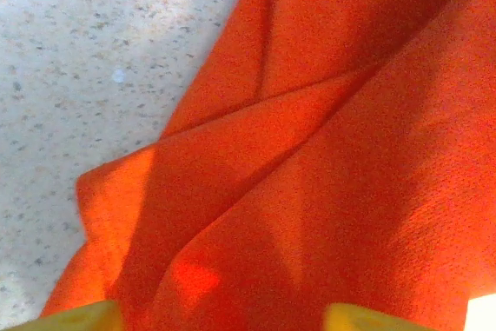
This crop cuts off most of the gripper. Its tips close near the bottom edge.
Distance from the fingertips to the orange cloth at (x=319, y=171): 0.084 meters.
